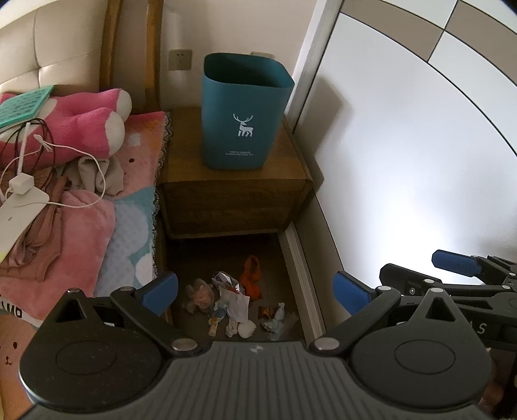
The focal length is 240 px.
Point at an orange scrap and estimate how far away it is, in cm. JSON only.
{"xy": [251, 278], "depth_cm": 94.3}
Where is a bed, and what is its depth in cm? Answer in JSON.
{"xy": [129, 207], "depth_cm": 52.9}
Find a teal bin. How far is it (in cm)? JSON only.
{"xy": [242, 113], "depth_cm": 50.9}
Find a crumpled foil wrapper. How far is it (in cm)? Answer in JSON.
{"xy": [226, 281], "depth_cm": 89.8}
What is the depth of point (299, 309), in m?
0.919
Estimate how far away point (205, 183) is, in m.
0.661
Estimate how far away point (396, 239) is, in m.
0.509
